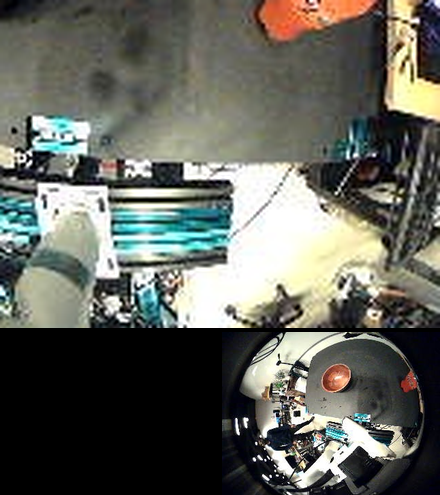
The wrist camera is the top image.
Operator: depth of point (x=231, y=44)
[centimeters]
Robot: Roughly 29.6 centimeters.
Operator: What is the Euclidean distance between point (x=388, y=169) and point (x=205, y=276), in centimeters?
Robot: 136.0 centimeters
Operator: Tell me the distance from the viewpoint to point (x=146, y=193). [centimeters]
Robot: It's about 41.1 centimeters away.
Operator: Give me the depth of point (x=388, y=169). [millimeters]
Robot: It's roughly 1210 millimeters from the lens.
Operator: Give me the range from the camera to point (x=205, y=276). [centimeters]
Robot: Somewhere near 137.1 centimeters.
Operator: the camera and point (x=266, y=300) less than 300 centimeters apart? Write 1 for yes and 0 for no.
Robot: 1
